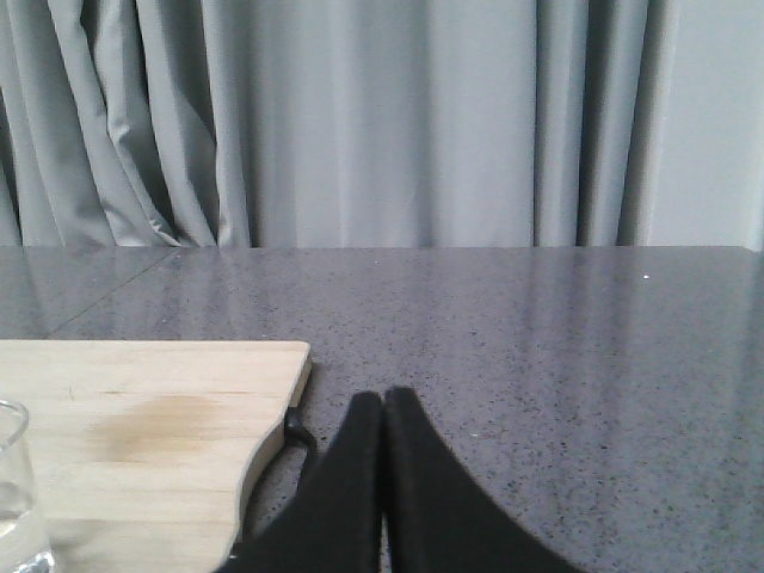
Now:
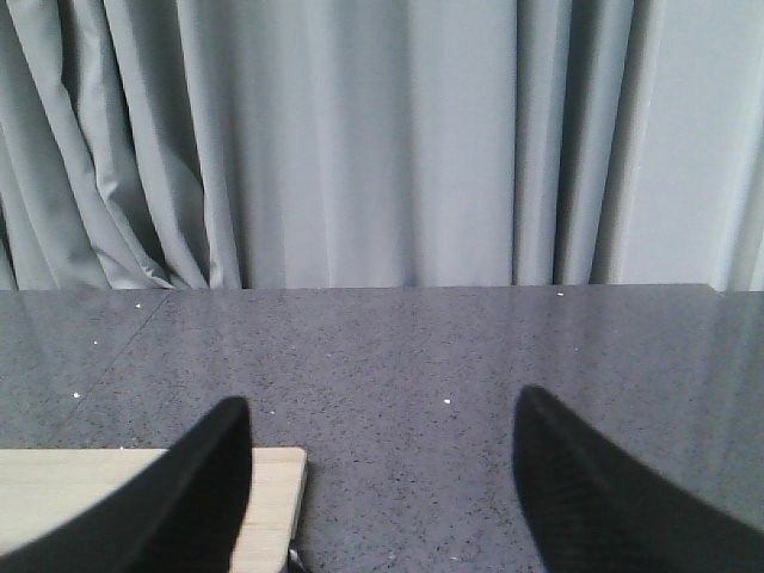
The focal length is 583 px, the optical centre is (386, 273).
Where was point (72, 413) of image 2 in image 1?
[62, 326]
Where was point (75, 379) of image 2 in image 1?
[70, 303]
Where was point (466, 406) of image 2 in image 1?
[486, 326]
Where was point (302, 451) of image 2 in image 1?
[306, 344]
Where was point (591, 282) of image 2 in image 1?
[618, 244]
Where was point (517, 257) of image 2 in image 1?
[538, 216]
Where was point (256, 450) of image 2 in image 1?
[254, 342]
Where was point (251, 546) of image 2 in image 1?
[244, 409]
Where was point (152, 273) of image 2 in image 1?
[159, 228]
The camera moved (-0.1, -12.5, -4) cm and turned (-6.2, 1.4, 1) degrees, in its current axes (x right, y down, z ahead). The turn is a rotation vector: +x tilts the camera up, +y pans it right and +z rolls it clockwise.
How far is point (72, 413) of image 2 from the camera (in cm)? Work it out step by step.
In image 1: (62, 326)
Lens distortion: small
Without the rotation = (62, 326) rotated by (6.2, -1.4, -1) degrees = (45, 269)
Shift in y = 269 - 413 = -144 px
Pixels from centre = 269 - 273 = -4 px
Depth = (focal length * move down - pixels from centre * move ahead) / shift = (583 * (-12.5) - (-4) * (-4)) / (-144) = (-7287.5 - 16) / (-144) = -7303.5 / (-144) = 50.7 cm
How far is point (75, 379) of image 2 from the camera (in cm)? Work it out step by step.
In image 1: (70, 303)
Lens distortion: small
Without the rotation = (70, 303) rotated by (6.2, -1.4, -1) degrees = (51, 246)
Shift in y = 246 - 379 = -133 px
Pixels from centre = 246 - 273 = -27 px
Depth = (focal length * move down - pixels from centre * move ahead) / shift = (583 * (-12.5) - (-27) * (-4)) / (-133) = (-7287.5 - 108) / (-133) = -7395.5 / (-133) = 55.6 cm
